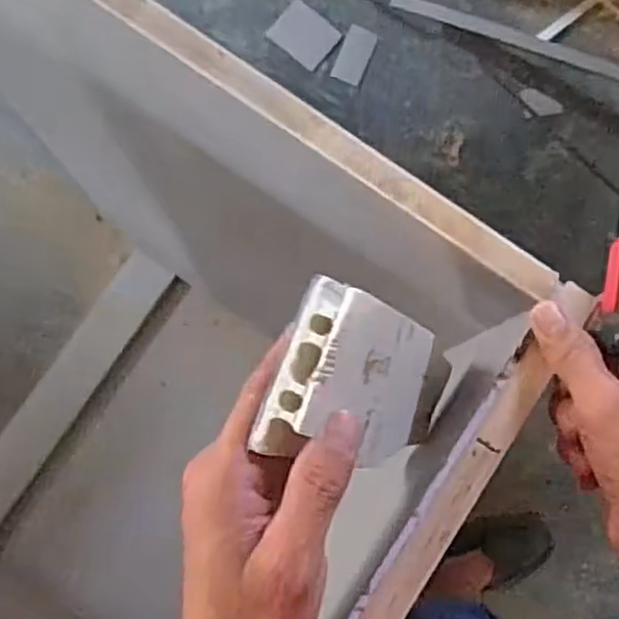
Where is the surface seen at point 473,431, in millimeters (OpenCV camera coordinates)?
(81, 60, 339)

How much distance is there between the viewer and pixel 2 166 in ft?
4.599

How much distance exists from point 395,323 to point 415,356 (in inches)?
1.63

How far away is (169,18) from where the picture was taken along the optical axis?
36.7 centimetres

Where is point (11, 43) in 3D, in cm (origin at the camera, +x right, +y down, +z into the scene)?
(-52.2, -46.7, 135.9)

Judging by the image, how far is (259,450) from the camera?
0.279 m

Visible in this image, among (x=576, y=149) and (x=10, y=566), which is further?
(x=576, y=149)

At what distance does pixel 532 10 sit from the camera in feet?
4.629

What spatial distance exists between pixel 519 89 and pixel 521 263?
3.806ft

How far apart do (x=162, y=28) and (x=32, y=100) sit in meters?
1.134

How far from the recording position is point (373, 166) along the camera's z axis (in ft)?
1.175

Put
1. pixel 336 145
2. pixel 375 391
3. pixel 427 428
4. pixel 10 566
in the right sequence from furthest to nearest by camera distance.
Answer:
1. pixel 10 566
2. pixel 427 428
3. pixel 336 145
4. pixel 375 391

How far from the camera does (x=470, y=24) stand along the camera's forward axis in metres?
1.382

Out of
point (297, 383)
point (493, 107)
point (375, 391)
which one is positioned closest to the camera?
point (297, 383)

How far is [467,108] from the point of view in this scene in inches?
55.55

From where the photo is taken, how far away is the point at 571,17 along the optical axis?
1399 mm

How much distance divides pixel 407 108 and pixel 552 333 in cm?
114.8

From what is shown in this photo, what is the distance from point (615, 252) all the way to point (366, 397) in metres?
0.147

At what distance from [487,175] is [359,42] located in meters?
0.356

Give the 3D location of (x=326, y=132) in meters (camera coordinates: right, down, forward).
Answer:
(0.009, -0.087, 0.362)

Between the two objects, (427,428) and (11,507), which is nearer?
(427,428)

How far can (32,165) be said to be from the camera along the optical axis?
141.5 centimetres

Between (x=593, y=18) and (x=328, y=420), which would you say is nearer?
(x=328, y=420)
